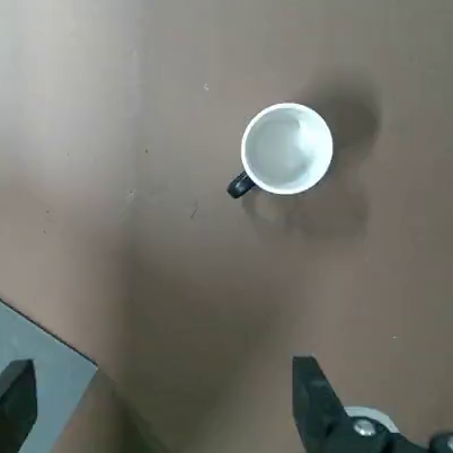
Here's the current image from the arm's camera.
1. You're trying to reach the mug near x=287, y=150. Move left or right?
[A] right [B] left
A
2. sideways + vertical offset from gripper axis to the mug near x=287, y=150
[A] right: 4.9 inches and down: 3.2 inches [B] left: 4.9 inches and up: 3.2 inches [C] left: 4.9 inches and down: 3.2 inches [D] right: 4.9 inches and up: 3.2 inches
D
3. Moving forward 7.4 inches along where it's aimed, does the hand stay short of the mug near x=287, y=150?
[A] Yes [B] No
A
